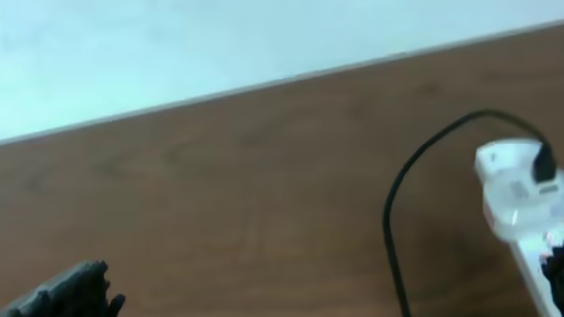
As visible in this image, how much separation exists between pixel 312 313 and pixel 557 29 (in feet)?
1.57

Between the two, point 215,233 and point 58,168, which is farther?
point 58,168

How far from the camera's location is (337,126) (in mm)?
541

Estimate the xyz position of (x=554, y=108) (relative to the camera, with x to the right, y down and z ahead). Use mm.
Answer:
(299, -54, 468)

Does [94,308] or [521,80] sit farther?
[521,80]

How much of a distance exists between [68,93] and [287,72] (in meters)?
0.31

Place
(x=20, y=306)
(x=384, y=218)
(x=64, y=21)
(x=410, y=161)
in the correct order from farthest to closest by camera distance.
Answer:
(x=64, y=21), (x=410, y=161), (x=384, y=218), (x=20, y=306)

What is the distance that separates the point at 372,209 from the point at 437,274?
0.09 meters

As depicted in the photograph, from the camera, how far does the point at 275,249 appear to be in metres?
0.45

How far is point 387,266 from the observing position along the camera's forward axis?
40.1cm

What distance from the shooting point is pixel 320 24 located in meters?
0.56

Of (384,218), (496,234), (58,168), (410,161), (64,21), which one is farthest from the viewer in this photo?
(58,168)

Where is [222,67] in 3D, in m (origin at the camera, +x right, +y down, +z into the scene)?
(-0.080, -0.125, 0.612)

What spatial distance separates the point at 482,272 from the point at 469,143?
149mm

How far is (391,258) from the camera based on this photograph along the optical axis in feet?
1.33

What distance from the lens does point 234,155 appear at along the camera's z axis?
55.5 centimetres

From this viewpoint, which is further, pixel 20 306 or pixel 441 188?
pixel 441 188

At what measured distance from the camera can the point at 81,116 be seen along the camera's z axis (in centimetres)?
67.9

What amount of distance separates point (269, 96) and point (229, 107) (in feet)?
0.19

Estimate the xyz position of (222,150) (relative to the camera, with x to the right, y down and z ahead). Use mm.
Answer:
(-73, -11, 567)

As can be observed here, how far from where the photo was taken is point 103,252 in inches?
19.92

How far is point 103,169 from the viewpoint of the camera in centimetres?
60.4

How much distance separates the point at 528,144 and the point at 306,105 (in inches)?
10.60
